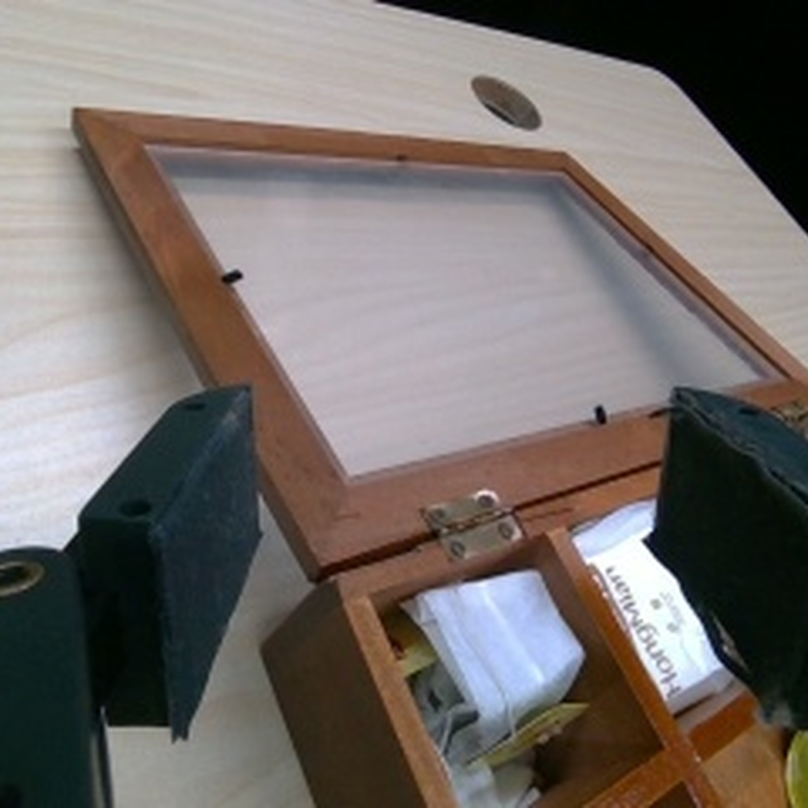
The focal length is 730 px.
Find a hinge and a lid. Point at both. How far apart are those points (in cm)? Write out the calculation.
Hinge: at (473, 523), depth ≈ 18.0 cm
Lid: at (462, 324), depth ≈ 30.4 cm
Gap in the image plane ≈ 6.3 cm
Depth gap = 30.4 - 18.0 = 12.4 cm
Straight-line distance = √(gap in the image plane² + depth gap²) = √(6.3² + 12.4²) = 13.9 cm
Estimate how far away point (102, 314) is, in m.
0.226
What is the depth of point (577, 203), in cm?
41.1
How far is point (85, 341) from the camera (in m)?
0.217
